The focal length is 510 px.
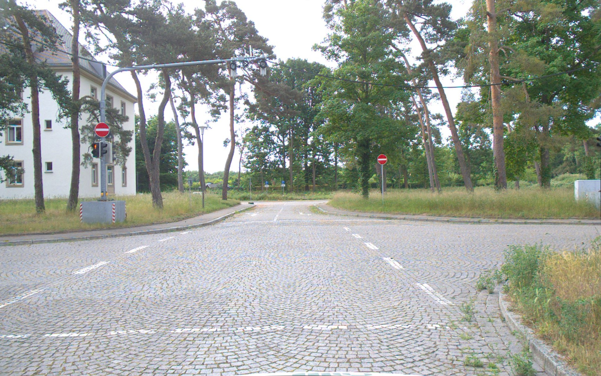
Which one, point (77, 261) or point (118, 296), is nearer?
point (118, 296)

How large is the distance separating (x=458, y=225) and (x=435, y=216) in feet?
17.3

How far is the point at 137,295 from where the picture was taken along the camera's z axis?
7.44 m

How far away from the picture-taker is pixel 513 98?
2498 centimetres

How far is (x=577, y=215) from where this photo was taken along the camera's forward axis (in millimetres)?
22133

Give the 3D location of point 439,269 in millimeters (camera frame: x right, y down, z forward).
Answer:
(2507, 1496, 9419)

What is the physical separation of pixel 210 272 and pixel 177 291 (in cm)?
174

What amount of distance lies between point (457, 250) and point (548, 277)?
6.30 m

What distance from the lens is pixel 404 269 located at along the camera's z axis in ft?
30.9

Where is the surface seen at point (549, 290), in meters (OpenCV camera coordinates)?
(2.58, 1.06, 5.36)

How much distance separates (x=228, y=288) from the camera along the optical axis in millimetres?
7835

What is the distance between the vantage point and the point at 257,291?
24.7 feet

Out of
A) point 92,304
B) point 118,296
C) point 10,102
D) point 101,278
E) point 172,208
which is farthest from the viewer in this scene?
point 172,208

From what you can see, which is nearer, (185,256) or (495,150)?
(185,256)

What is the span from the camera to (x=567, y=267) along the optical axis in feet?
21.9

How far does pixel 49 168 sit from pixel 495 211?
125 feet

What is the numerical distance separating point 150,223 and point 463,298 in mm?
18160

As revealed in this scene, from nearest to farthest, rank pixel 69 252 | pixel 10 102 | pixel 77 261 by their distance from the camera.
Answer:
pixel 77 261, pixel 69 252, pixel 10 102

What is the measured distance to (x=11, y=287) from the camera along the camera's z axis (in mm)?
8504

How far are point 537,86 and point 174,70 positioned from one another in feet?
77.5

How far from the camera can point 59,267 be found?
10.5 m

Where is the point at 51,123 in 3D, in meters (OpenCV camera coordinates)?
(-23.60, -5.43, 46.92)

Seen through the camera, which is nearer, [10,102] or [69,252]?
[69,252]
